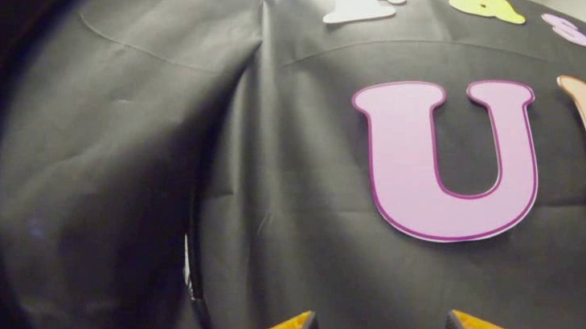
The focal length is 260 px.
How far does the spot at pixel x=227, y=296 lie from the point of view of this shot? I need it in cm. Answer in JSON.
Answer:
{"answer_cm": 32.5}
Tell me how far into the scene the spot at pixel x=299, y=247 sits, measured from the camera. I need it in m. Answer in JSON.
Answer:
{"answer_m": 0.356}
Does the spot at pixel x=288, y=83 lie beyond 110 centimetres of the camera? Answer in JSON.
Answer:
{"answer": false}
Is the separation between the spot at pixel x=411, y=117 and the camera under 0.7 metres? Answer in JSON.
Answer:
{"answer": true}
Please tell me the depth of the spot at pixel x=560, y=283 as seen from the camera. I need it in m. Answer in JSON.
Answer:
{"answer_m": 0.187}
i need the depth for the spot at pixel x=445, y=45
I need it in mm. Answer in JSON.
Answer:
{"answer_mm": 391}
